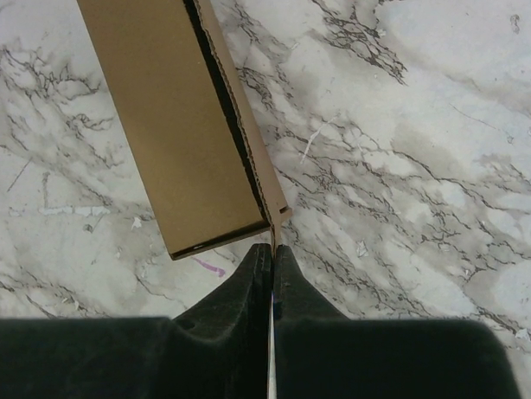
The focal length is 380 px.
<question>From the jaws, how far left or right is the cardboard near (192,132)? Give it in centimeters. Use a full sentence.</question>
<answer>The left/right displacement of the cardboard near (192,132) relative to the tool tip is 3.7 cm to the left.</answer>
<question>Advance the TCP 8.7 cm along its approach direction: would it remain short of the cardboard near (192,132)?</question>
<answer>No</answer>
